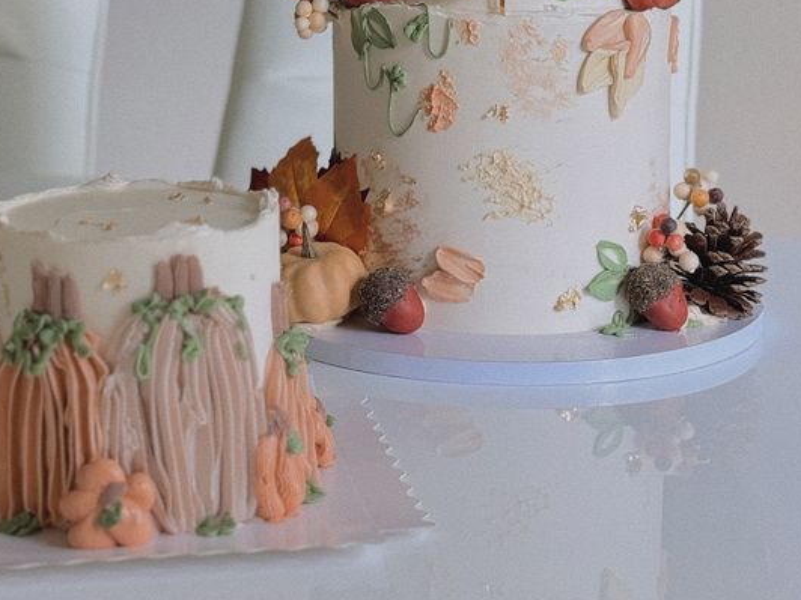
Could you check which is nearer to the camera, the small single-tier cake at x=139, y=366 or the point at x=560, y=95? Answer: Closer: the small single-tier cake at x=139, y=366
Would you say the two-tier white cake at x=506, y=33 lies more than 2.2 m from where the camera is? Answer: no
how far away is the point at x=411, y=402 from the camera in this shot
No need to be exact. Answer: Its depth is about 132 cm.
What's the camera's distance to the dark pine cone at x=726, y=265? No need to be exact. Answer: I'd say 144 cm.
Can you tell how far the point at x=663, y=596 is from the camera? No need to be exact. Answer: I'd estimate 108 cm.
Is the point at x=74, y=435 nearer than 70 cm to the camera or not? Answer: no
